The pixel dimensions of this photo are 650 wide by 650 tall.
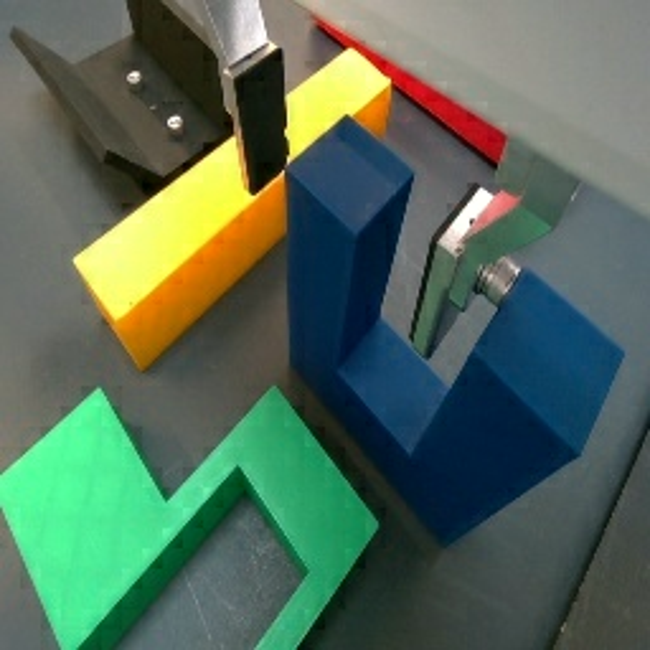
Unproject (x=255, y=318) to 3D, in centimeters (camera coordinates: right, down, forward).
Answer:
(-3.5, -0.2, 21.9)

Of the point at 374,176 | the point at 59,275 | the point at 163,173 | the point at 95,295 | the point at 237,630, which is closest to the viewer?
the point at 374,176

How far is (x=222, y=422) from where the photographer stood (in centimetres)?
19.5

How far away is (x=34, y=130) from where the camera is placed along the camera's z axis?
0.271m

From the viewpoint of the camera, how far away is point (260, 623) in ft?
0.526

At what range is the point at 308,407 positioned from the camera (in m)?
0.200

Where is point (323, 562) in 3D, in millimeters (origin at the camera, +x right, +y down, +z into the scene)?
(2, 65, 144)

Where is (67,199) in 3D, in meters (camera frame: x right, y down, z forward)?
(-0.158, -0.059, 0.248)

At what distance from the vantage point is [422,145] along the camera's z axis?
284mm

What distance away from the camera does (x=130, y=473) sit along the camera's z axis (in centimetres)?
15.4

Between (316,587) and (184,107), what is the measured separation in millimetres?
251

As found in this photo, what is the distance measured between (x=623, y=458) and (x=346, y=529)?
0.151 m

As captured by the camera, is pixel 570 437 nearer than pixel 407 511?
Yes

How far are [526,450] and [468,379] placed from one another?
2.0cm

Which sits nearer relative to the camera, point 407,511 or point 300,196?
point 300,196

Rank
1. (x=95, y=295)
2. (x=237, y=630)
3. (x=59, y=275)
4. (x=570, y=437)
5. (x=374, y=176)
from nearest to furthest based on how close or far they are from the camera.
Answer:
(x=570, y=437) < (x=374, y=176) < (x=237, y=630) < (x=95, y=295) < (x=59, y=275)

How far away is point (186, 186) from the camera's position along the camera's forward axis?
0.676 feet

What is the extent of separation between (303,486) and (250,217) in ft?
0.359

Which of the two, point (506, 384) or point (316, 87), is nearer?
point (506, 384)

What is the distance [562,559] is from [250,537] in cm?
14.0

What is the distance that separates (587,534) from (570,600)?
1.01 inches

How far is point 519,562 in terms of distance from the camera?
17.6cm

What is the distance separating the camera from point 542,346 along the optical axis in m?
0.104
